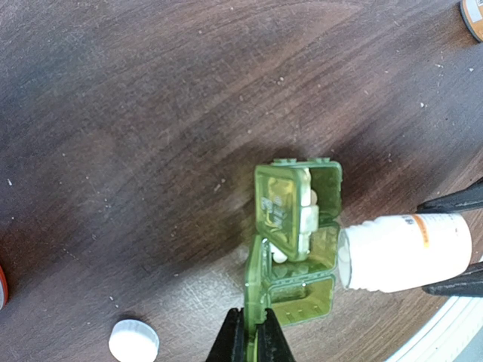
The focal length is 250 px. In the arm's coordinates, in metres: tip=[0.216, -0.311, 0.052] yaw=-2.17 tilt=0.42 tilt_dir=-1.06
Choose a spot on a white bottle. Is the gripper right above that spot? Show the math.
White bottle: at (389, 254)
Spot straight below the gripper: (235, 278)
Gap right in the image ≈ 0.047 m
Gap up in the image ≈ 0.030 m
Image right, in the arm's axes = (cos(yaw), sin(yaw)) = (cos(-2.17), sin(-2.17)) = (-0.564, -0.826)
Image up, in the arm's axes = (-sin(yaw), cos(yaw)) = (0.826, -0.564)
Move = gap right × image right + gap up × image up = 0.047 × (-0.564, -0.826) + 0.030 × (0.826, -0.564) = (-0.002, -0.056) m
Goal = tip + move = (0.216, -0.311) + (-0.002, -0.056) = (0.214, -0.367) m
Length of the move = √((-0.002)² + (-0.056)²) = 0.056 m
Lined up (within 0.02 m)? 0.056 ≥ 0.02, so no
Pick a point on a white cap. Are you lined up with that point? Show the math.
White cap: at (133, 341)
Spot straight below the gripper: (235, 278)
Gap right in the image ≈ -0.061 m
Gap up in the image ≈ -0.035 m
Image right, in the arm's axes = (cos(yaw), sin(yaw)) = (cos(-2.17), sin(-2.17)) = (-0.564, -0.826)
Image up, in the arm's axes = (-sin(yaw), cos(yaw)) = (0.826, -0.564)
Move = gap right × image right + gap up × image up = -0.061 × (-0.564, -0.826) + (-0.035) × (0.826, -0.564) = (0.005, 0.070) m
Goal = tip + move = (0.216, -0.311) + (0.005, 0.070) = (0.221, -0.241) m
Length of the move = √(0.005² + 0.070²) = 0.070 m
Lined up (within 0.02 m)? 0.070 ≥ 0.02, so no
